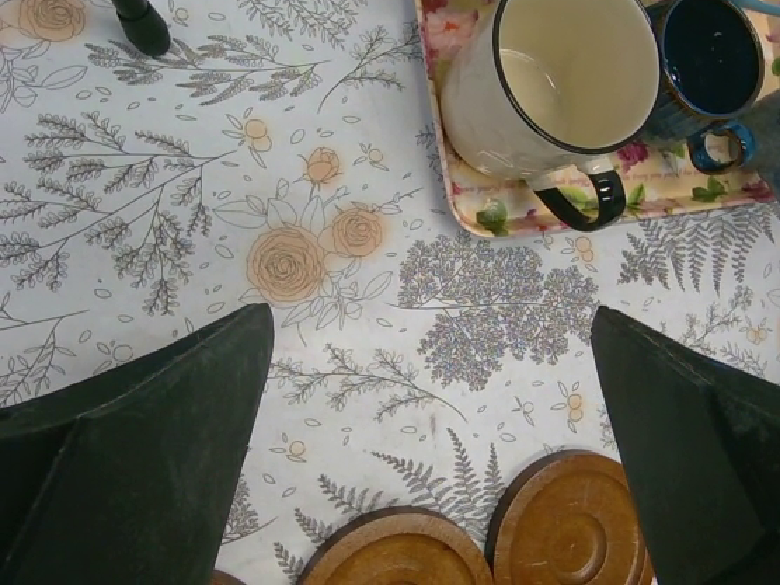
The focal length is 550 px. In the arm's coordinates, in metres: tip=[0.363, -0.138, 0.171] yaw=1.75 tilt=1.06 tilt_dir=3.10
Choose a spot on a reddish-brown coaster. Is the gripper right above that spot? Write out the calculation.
Reddish-brown coaster: pixel (410, 546)
Where the gripper would land: (333, 325)
Error right in the picture ≈ 0.042 m
Error up in the picture ≈ -0.113 m
Picture right, in the arm's axes = (cos(yaw), sin(yaw)) = (cos(1.75), sin(1.75)) = (-0.178, 0.984)
Picture up, in the arm's axes = (-sin(yaw), cos(yaw)) = (-0.984, -0.178)
Move = error right × picture right + error up × picture up = 0.042 × (-0.178, 0.984) + (-0.113) × (-0.984, -0.178) = (0.104, 0.061) m
Goal = tip + move = (0.363, -0.138) + (0.104, 0.061) = (0.467, -0.077) m
Distance to move = √(0.104² + 0.061²) = 0.121 m
Lined up (within 0.02 m)? 0.121 ≥ 0.02, so no
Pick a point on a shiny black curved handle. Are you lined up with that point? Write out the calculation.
Shiny black curved handle: pixel (609, 188)
Where the gripper would land: (333, 325)
Error right in the picture ≈ 0.111 m
Error up in the picture ≈ 0.062 m
Picture right, in the arm's axes = (cos(yaw), sin(yaw)) = (cos(1.75), sin(1.75)) = (-0.178, 0.984)
Picture up, in the arm's axes = (-sin(yaw), cos(yaw)) = (-0.984, -0.178)
Move = error right × picture right + error up × picture up = 0.111 × (-0.178, 0.984) + 0.062 × (-0.984, -0.178) = (-0.081, 0.098) m
Goal = tip + move = (0.363, -0.138) + (-0.081, 0.098) = (0.282, -0.040) m
Distance to move = √((-0.081)² + 0.098²) = 0.127 m
Lined up (within 0.02 m)? 0.127 ≥ 0.02, so no
